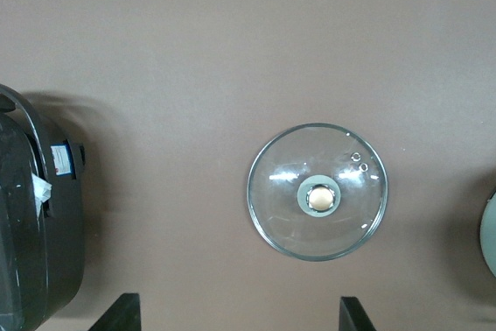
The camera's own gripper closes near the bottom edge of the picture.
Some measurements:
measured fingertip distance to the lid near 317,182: 40 centimetres.
